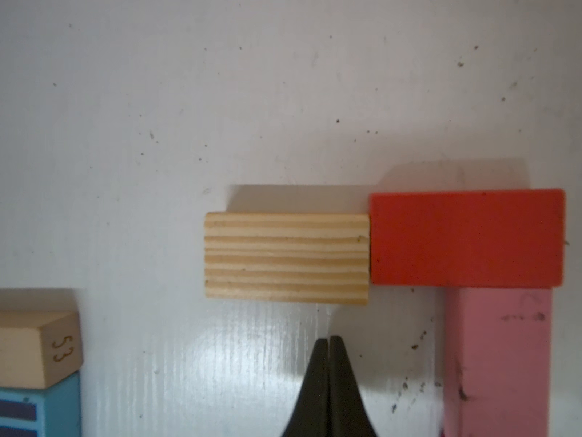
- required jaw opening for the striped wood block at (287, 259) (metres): 0.031
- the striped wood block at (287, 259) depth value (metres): 0.093
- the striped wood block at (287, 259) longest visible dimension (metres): 0.062
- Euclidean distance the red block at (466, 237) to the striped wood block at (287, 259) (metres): 0.065
